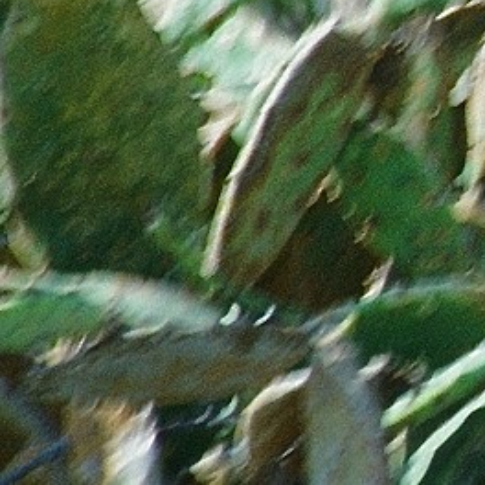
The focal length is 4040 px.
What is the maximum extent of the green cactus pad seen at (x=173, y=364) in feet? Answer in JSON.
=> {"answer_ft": 0.8}
